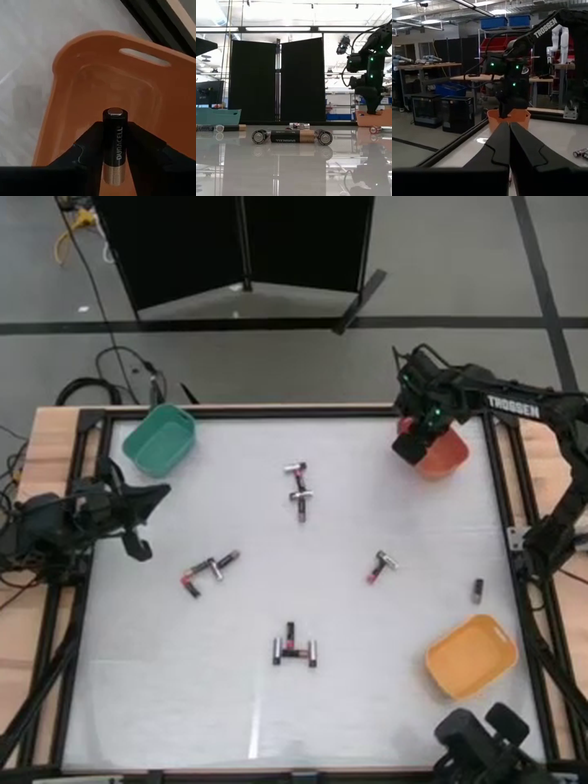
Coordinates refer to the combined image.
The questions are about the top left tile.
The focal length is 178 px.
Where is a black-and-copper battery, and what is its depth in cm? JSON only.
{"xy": [114, 144], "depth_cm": 9.2}
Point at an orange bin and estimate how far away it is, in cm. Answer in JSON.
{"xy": [181, 125], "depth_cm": 13.1}
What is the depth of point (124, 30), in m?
0.148
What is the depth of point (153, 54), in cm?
9.9
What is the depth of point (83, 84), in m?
0.147
